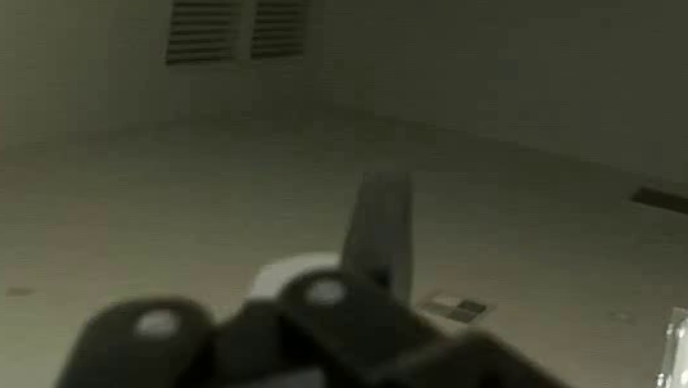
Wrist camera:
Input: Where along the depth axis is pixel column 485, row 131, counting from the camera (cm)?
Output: 752.1
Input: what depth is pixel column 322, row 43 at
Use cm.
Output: 811.5
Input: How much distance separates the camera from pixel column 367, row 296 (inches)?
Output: 4.6
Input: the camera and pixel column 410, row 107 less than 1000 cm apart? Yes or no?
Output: Yes.
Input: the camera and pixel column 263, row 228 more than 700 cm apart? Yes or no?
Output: No.
